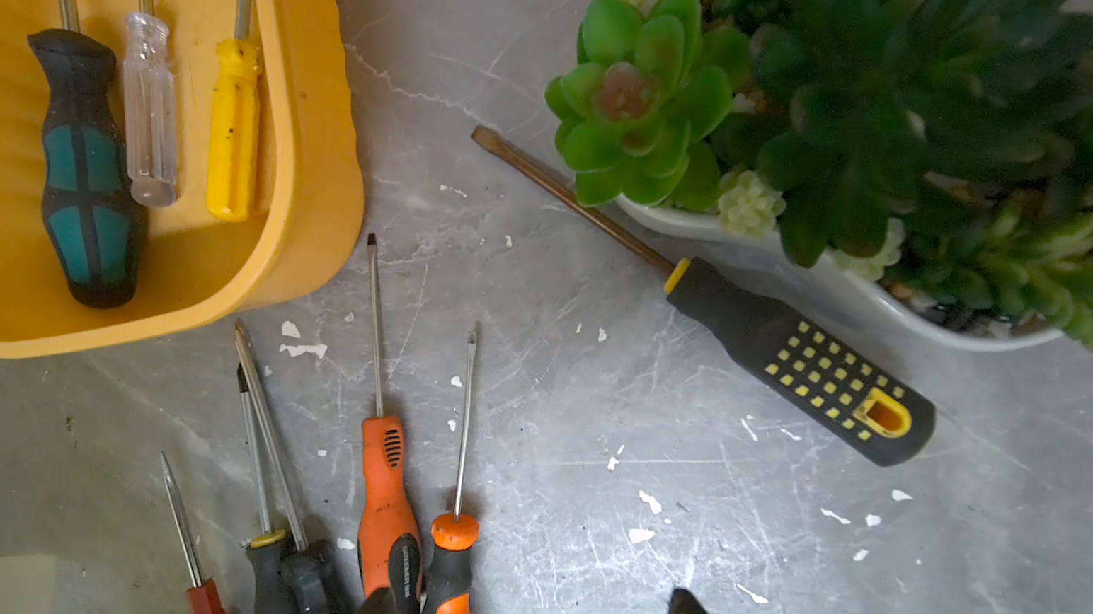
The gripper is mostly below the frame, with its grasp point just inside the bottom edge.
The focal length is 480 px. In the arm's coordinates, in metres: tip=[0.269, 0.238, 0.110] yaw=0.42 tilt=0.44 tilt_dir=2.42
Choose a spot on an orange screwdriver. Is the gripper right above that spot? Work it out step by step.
Orange screwdriver: pixel (388, 532)
Spot straight below the gripper: (564, 451)
Offset right in the picture ≈ -0.072 m
Offset up in the picture ≈ -0.030 m
Picture right, in the arm's axes = (cos(yaw), sin(yaw)) = (cos(0.42), sin(0.42)) = (0.913, 0.408)
Picture up, in the arm's axes = (-sin(yaw), cos(yaw)) = (-0.408, 0.913)
Move = offset right · picture right + offset up · picture up = -0.072 · (0.913, 0.408) + (-0.030) · (-0.408, 0.913) = (-0.053, -0.057) m
Goal = tip + move = (0.269, 0.238) + (-0.053, -0.057) = (0.216, 0.181) m
Length of the move = √((-0.053)² + (-0.057)²) = 0.078 m
Lined up (within 0.02 m)? 0.078 ≥ 0.02, so no
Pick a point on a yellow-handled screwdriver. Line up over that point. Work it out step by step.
Yellow-handled screwdriver: pixel (232, 155)
Spot straight below the gripper: (564, 451)
Offset right in the picture ≈ -0.141 m
Offset up in the picture ≈ 0.116 m
Picture right, in the arm's axes = (cos(yaw), sin(yaw)) = (cos(0.42), sin(0.42)) = (0.913, 0.408)
Picture up, in the arm's axes = (-sin(yaw), cos(yaw)) = (-0.408, 0.913)
Move = offset right · picture right + offset up · picture up = -0.141 · (0.913, 0.408) + 0.116 · (-0.408, 0.913) = (-0.176, 0.048) m
Goal = tip + move = (0.269, 0.238) + (-0.176, 0.048) = (0.093, 0.286) m
Length of the move = √((-0.176)² + 0.048²) = 0.182 m
Lined up to begin with (within 0.02 m)? 0.182 ≥ 0.02, so no
